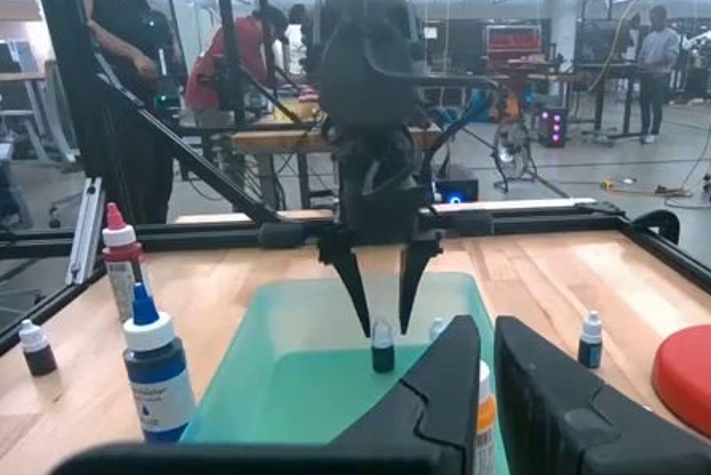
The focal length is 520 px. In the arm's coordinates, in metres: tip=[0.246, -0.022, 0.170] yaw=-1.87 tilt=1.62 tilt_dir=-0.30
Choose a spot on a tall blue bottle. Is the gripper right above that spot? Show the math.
Tall blue bottle: pixel (158, 378)
Spot straight below the gripper: below the image
Offset right in the image ≈ -0.164 m
Offset up in the image ≈ 0.151 m
Image right, in the arm's axes = (cos(yaw), sin(yaw)) = (cos(-1.87), sin(-1.87)) = (-0.295, -0.956)
Image up, in the arm's axes = (-sin(yaw), cos(yaw)) = (0.956, -0.295)
Move = offset right × image right + offset up × image up = -0.164 × (-0.295, -0.956) + 0.151 × (0.956, -0.295) = (0.193, 0.112) m
Target = tip + move = (0.246, -0.022) + (0.193, 0.112) = (0.439, 0.090) m
Distance to move = √(0.193² + 0.112²) = 0.223 m
Lined up (within 0.02 m)? 0.223 ≥ 0.02, so no
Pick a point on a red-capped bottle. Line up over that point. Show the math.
Red-capped bottle: pixel (120, 242)
Spot straight below the gripper: below the image
Offset right in the image ≈ -0.238 m
Offset up in the image ≈ 0.258 m
Image right, in the arm's axes = (cos(yaw), sin(yaw)) = (cos(-1.87), sin(-1.87)) = (-0.295, -0.956)
Image up, in the arm's axes = (-sin(yaw), cos(yaw)) = (0.956, -0.295)
Move = offset right × image right + offset up × image up = -0.238 × (-0.295, -0.956) + 0.258 × (0.956, -0.295) = (0.317, 0.151) m
Target = tip + move = (0.246, -0.022) + (0.317, 0.151) = (0.563, 0.129) m
Distance to move = √(0.317² + 0.151²) = 0.351 m
Already lined up (within 0.02 m)? 0.351 ≥ 0.02, so no
